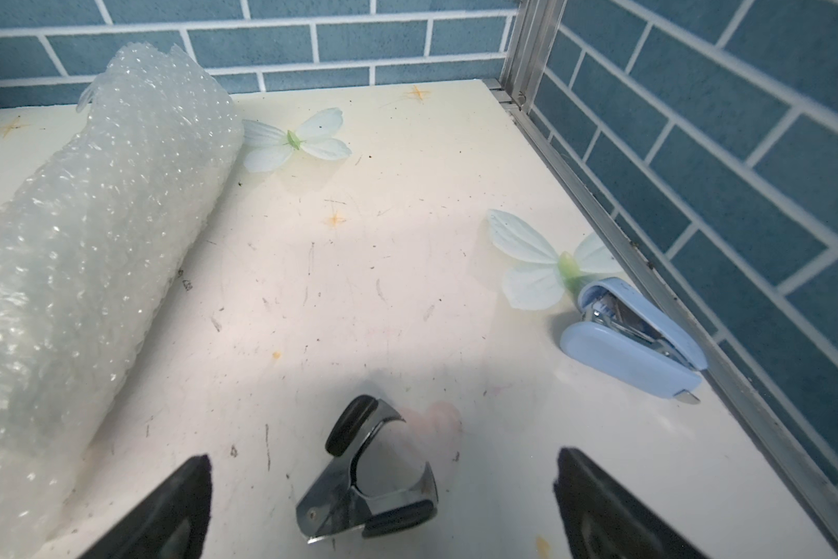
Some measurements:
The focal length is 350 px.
The gripper's remaining advance to be level with the bubble wrap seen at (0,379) is 1 inch.
For a straight-on approach to the bubble wrap, shift the end effector 5 inches left and 0 inches up.
